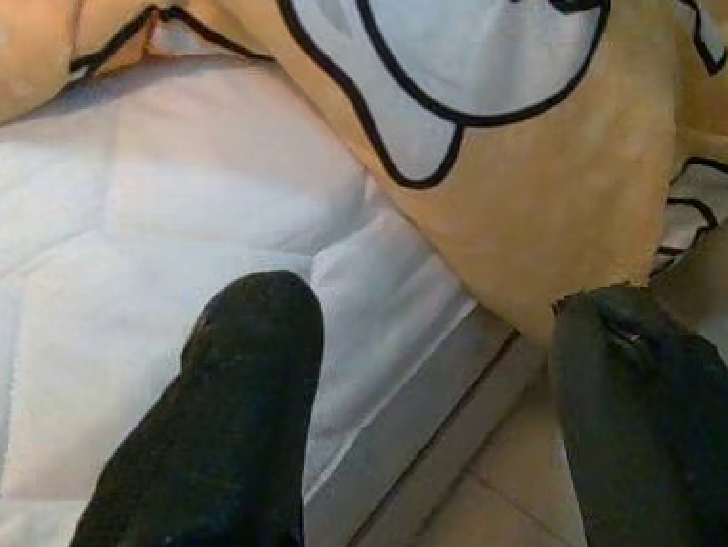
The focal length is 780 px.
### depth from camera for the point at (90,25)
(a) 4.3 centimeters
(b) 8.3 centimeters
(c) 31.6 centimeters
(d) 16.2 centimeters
c

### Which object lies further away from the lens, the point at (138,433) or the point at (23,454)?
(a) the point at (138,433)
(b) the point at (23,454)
b

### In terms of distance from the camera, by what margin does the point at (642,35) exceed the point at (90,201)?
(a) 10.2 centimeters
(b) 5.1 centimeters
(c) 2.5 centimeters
b

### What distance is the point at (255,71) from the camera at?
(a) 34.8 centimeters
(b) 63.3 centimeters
a

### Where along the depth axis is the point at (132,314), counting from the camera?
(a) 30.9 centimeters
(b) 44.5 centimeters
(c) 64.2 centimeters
a

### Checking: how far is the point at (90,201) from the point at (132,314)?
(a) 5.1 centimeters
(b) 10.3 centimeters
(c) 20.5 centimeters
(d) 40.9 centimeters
a

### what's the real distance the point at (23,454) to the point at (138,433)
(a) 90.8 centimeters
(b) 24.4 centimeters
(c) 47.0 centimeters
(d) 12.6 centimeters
b

